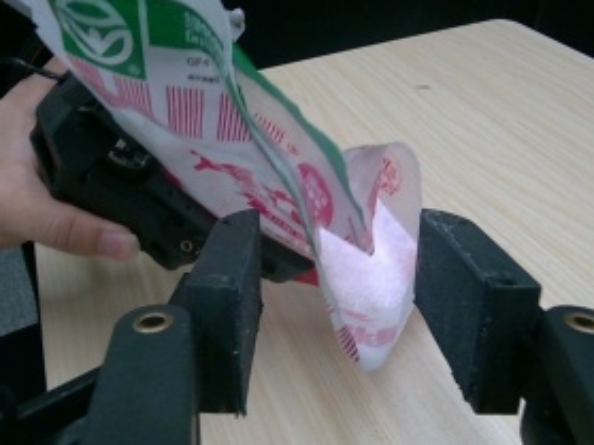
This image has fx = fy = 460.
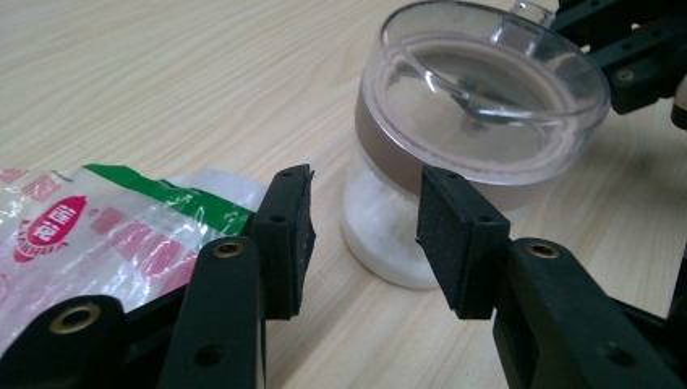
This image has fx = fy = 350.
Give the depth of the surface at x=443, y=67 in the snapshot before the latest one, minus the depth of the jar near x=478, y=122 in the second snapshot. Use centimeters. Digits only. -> 40.4
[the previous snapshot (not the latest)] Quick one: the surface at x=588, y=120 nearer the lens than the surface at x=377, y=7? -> Yes.
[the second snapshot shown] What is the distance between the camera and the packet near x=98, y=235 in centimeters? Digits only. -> 12.9
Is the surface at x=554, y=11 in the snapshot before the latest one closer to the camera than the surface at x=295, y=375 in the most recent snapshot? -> No.
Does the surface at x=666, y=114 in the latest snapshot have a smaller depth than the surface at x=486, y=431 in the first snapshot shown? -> No.
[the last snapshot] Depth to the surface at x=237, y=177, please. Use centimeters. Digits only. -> 13.9
